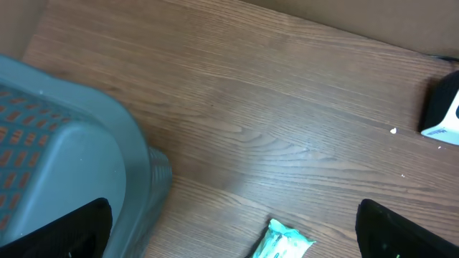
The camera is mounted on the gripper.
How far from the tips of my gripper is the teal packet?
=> 34.3 centimetres
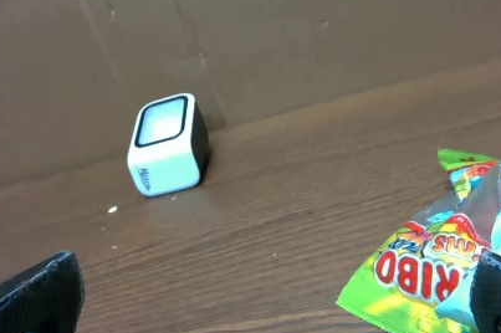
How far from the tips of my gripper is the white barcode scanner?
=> 43.3 centimetres
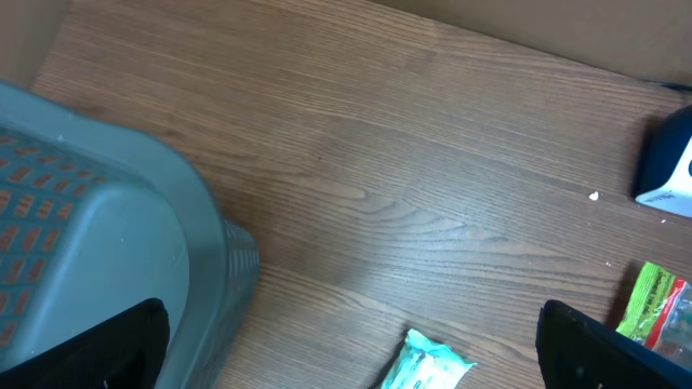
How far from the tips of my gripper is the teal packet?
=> 34.3 centimetres
